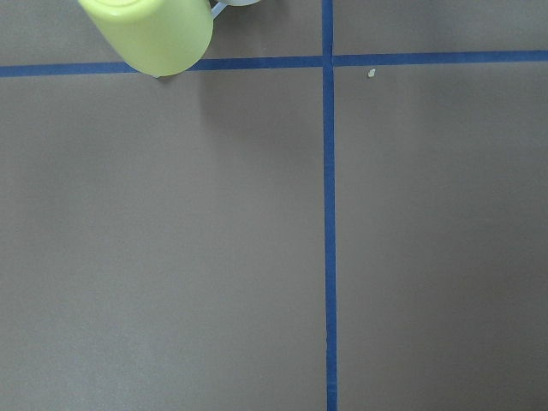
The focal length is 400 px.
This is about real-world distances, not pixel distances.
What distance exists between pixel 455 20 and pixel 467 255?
212mm

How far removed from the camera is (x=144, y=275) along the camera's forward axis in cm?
37.7

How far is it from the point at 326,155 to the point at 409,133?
0.078 metres

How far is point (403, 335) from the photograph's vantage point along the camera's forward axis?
376mm

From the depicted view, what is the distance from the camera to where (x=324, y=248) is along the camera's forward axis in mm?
371

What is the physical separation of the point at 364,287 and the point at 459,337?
10.2cm

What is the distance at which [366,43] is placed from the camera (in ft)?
1.172

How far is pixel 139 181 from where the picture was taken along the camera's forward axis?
0.370 m

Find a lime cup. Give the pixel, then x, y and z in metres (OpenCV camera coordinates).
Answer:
(154, 34), at (-0.069, -0.100, 0.229)

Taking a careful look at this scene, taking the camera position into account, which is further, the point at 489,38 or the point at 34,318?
the point at 34,318

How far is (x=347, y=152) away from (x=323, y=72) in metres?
0.076

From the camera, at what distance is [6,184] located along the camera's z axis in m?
0.373

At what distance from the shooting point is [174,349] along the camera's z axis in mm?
382

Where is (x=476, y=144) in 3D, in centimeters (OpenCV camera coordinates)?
(18.3, -5.8, 36.1)

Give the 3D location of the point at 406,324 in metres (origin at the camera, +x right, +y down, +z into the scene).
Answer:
(0.124, 0.110, 0.375)

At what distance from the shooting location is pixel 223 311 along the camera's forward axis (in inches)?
14.87
